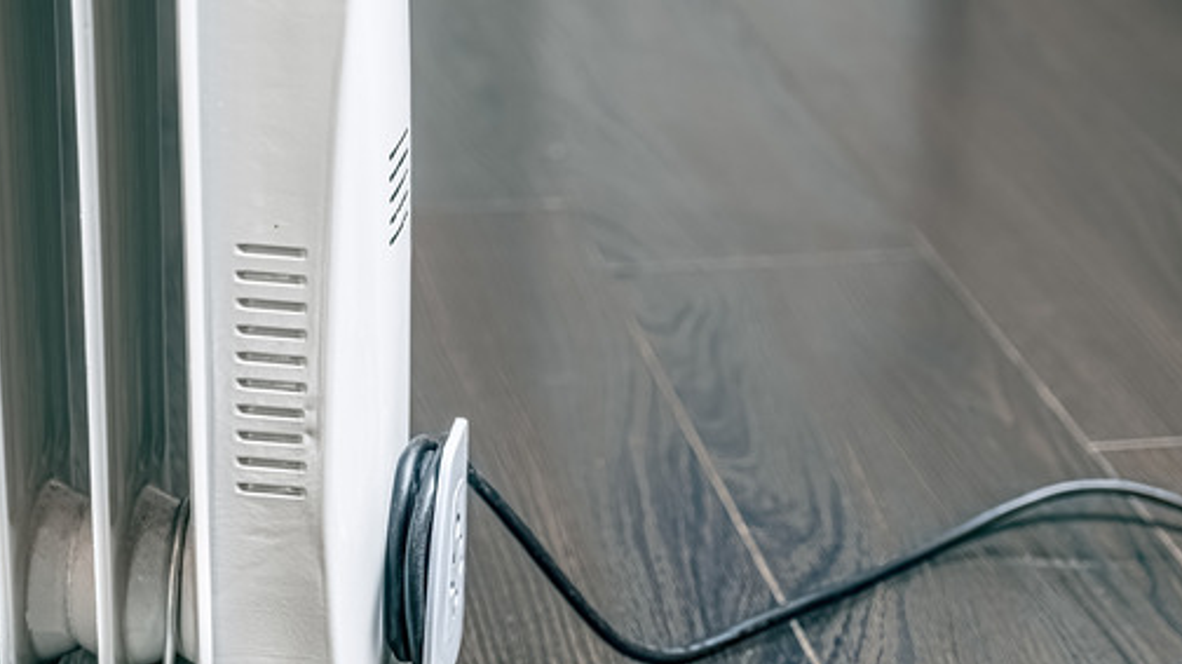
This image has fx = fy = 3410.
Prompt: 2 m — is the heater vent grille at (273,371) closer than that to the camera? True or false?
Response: true

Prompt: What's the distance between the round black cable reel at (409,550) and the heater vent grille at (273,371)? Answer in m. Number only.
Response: 0.12

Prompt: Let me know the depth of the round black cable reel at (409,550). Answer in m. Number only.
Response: 1.45

